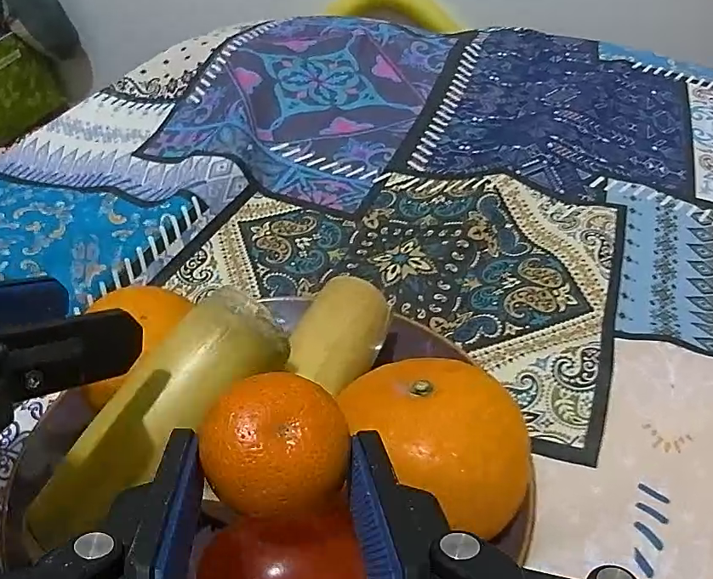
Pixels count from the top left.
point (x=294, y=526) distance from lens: 12 centimetres
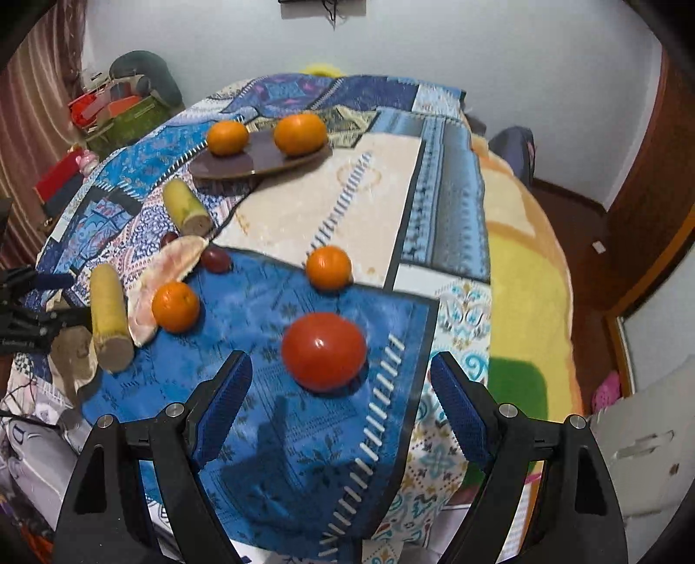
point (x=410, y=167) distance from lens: 30 centimetres
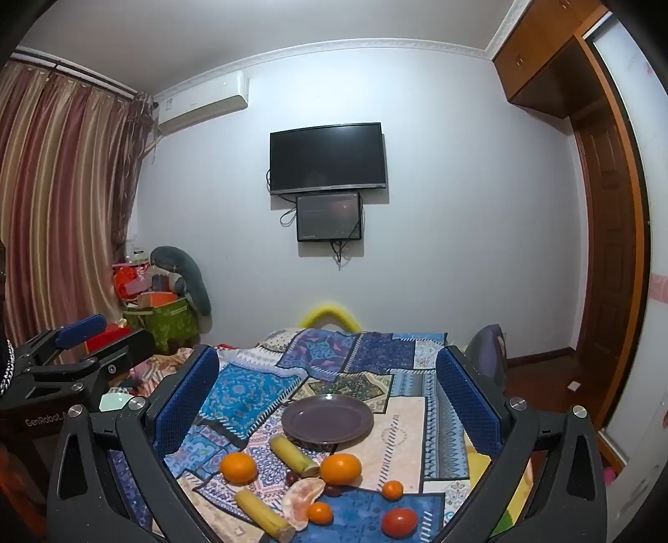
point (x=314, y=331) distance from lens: 94 centimetres
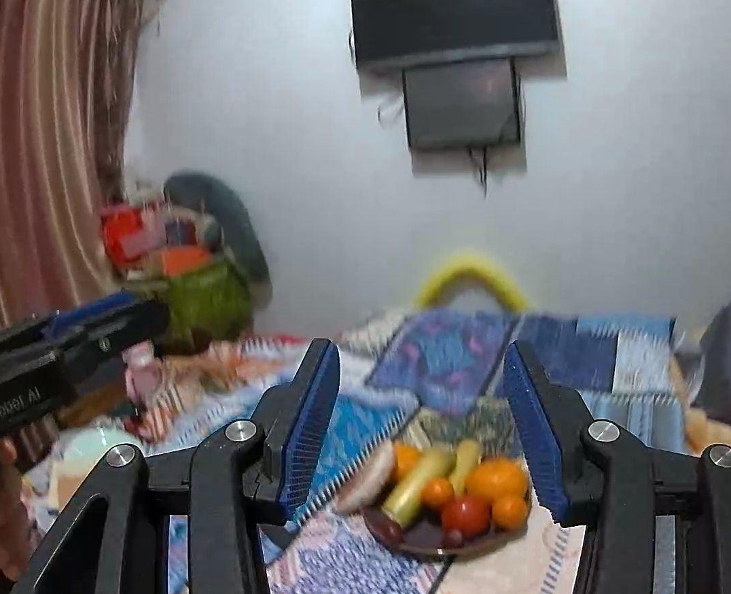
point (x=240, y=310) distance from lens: 185 centimetres
